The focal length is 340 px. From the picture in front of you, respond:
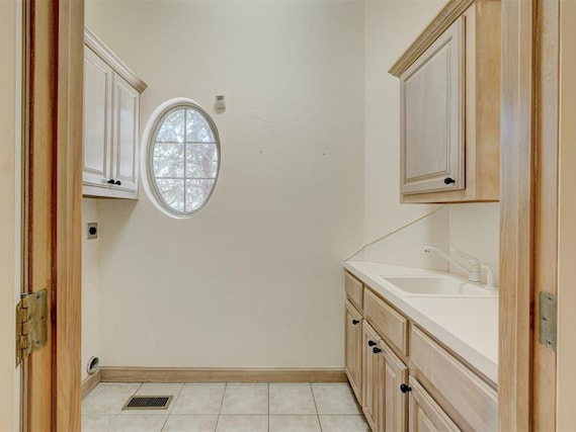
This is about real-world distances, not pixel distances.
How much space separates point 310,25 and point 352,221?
153cm

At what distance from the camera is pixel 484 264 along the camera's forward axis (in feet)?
5.73

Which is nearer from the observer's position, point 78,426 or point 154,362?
point 78,426

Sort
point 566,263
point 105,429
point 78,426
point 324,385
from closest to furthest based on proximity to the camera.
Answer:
point 566,263 < point 78,426 < point 105,429 < point 324,385

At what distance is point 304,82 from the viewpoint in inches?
103

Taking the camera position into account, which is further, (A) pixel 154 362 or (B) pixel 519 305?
(A) pixel 154 362

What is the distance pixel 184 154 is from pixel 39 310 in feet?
7.79

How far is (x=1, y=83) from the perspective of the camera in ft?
1.56

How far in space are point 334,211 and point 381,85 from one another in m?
0.99

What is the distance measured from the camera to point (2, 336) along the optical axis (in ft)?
1.57

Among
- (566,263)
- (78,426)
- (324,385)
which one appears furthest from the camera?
(324,385)

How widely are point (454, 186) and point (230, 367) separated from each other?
201 centimetres

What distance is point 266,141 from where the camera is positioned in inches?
102

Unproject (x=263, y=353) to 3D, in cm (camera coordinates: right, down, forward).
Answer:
(-19, 105, 258)

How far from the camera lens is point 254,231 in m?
2.59

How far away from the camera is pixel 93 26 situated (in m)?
2.41

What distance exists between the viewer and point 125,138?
230 cm

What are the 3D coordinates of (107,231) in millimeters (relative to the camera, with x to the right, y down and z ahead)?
(-1365, 115, 2518)

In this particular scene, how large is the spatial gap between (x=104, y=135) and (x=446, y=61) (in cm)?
191

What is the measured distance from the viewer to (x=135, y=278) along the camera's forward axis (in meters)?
2.54

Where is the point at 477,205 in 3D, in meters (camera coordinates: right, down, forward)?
(1.03, -0.05, 1.89)

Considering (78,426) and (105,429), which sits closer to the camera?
(78,426)

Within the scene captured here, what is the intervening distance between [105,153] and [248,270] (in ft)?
4.16
